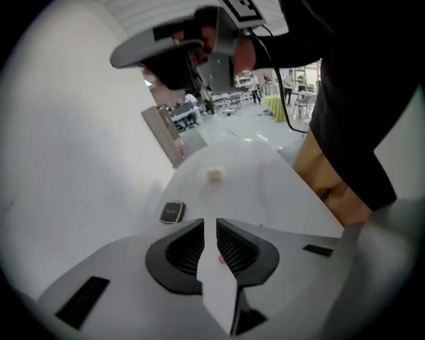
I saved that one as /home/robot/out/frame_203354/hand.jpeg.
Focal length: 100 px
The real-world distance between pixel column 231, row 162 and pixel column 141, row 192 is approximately 40 centimeters.
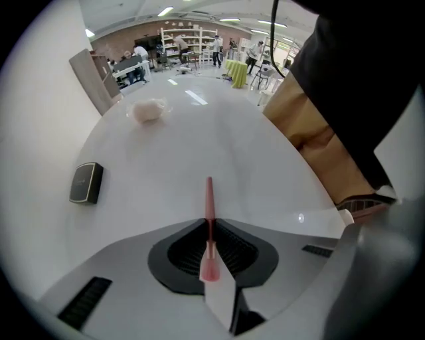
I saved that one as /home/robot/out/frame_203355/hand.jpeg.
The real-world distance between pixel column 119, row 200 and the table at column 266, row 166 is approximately 20 centimeters.
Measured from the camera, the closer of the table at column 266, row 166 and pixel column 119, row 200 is pixel column 119, row 200.
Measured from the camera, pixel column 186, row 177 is 12 centimeters away.
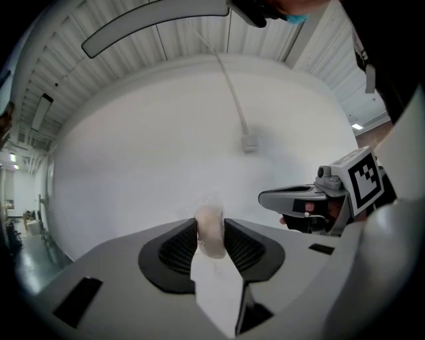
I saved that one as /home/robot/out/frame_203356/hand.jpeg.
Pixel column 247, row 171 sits 53 centimeters from the camera.
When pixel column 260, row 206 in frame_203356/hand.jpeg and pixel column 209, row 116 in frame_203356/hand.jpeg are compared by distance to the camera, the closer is pixel column 260, row 206 in frame_203356/hand.jpeg.
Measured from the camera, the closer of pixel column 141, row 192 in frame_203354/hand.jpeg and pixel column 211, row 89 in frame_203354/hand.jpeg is pixel column 211, row 89 in frame_203354/hand.jpeg.
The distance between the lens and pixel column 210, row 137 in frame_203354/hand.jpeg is 271 centimeters.
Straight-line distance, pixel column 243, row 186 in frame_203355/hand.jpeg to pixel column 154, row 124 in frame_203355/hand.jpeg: 18 centimeters.
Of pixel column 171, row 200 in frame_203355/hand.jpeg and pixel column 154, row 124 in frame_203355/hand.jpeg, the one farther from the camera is pixel column 154, row 124 in frame_203355/hand.jpeg.
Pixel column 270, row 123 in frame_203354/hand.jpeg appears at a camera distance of 235 centimeters.
